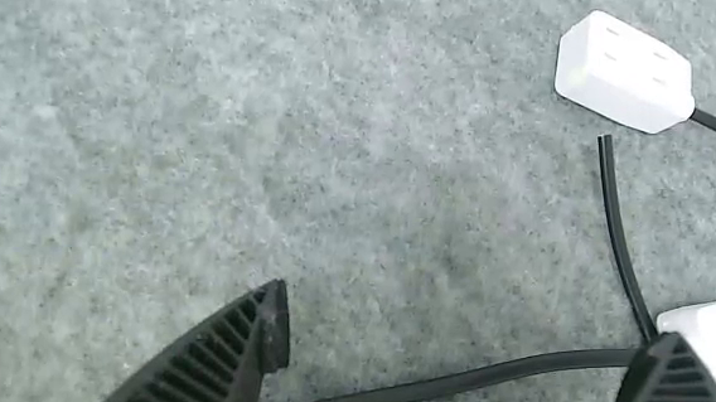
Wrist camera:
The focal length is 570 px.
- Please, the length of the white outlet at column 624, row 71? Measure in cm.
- The length of the white outlet at column 624, row 71 is about 5.5 centimetres.
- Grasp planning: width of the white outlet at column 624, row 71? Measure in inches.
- The physical width of the white outlet at column 624, row 71 comes out to 1.3 inches.
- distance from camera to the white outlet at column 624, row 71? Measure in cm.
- Measured from the camera, the white outlet at column 624, row 71 is 20.7 centimetres away.
